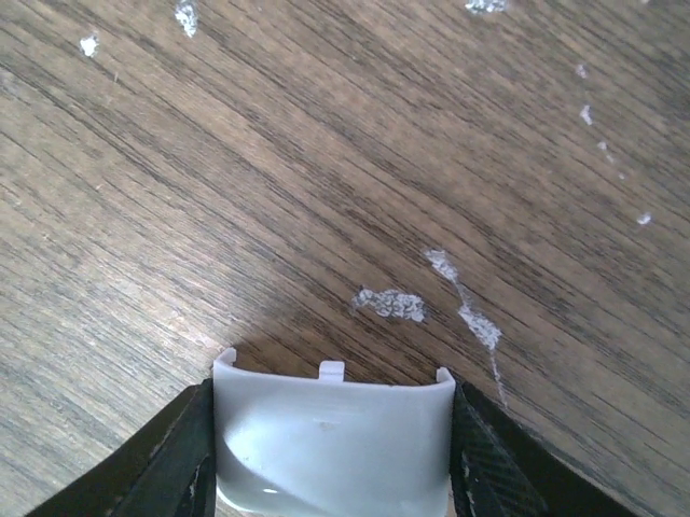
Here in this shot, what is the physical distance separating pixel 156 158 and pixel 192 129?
11 millimetres

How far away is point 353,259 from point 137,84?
2.47 inches

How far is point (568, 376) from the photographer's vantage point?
0.094 meters

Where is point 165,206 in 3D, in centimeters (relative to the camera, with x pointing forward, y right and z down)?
(9.7, -4.1, -1.2)

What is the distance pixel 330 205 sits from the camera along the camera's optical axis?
94 mm

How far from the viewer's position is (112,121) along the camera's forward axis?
0.096 meters

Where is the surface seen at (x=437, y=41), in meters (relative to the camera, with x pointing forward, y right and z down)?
(0.088, 0.020, -0.046)

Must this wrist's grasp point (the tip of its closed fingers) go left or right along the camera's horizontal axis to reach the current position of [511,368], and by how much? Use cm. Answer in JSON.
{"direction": "right", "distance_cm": 3.7}

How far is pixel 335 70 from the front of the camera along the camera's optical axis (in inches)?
3.55

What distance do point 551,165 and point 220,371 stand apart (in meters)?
0.083

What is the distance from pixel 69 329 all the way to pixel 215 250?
0.043 m

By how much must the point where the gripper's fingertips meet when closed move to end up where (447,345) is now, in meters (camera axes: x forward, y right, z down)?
(0.001, 0.022, -0.015)

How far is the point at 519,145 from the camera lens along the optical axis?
0.089m

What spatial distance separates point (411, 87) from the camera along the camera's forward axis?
0.089 m

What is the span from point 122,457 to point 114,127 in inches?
2.82

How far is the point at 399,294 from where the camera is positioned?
95 millimetres

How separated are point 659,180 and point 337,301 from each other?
0.239ft

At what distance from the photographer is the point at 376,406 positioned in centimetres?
8.3

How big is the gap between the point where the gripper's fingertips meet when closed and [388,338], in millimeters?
18

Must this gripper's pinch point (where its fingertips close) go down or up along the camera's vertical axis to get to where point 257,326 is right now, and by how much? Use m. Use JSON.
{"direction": "up", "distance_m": 0.018}

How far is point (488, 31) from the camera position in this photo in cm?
8.7

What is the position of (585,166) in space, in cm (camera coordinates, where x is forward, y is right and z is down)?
(8.8, 5.1, -1.9)
